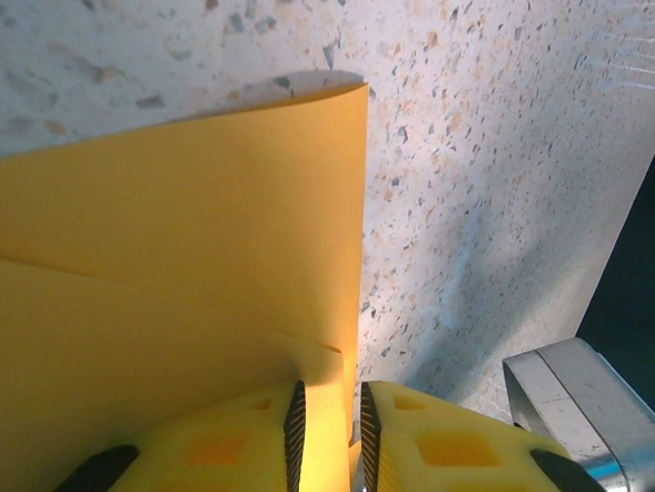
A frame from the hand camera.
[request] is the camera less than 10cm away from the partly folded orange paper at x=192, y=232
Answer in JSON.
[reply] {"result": true}
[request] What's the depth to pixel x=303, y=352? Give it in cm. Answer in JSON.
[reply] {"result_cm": 9.0}
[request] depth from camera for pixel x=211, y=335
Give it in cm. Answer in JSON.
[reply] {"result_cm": 7.0}
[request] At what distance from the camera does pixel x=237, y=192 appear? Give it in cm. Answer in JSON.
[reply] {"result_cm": 6.3}
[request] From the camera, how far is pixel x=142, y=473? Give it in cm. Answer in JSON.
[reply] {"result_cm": 5.8}
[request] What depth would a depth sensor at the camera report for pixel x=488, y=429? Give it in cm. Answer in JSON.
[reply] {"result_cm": 6.9}
